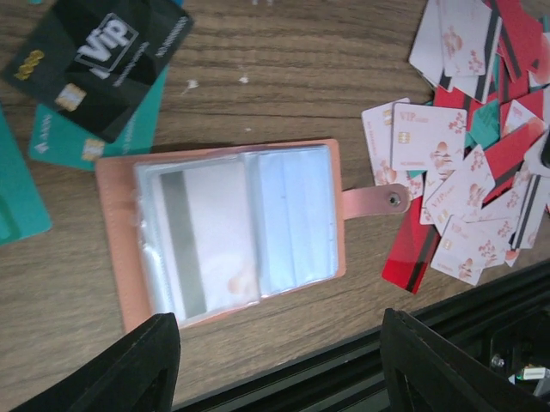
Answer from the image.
What is the direct line distance between the spot at pixel x=498, y=266 and the spot at pixel x=304, y=93?
[A] 31 centimeters
[B] 49 centimeters
Answer: [A] 31 centimeters
What is the direct line distance between the spot at pixel x=306, y=303 and the spot at pixel x=400, y=269?
[A] 2 centimeters
[B] 5 centimeters
[C] 10 centimeters
Answer: [C] 10 centimeters
What is the direct line distance between the spot at pixel x=283, y=169 and the spot at pixel x=142, y=358?
[A] 16 centimeters
[B] 3 centimeters
[C] 5 centimeters
[D] 9 centimeters
Answer: [A] 16 centimeters
Which object, the spot at pixel x=498, y=266 or the spot at pixel x=304, y=93, has more distance to the camera?
[A] the spot at pixel x=498, y=266
[B] the spot at pixel x=304, y=93
Answer: [A] the spot at pixel x=498, y=266
Find the distance between the spot at pixel x=400, y=269 and the camera.
[A] 30 centimeters
[B] 14 centimeters
[C] 7 centimeters
[D] 63 centimeters
Answer: [A] 30 centimeters
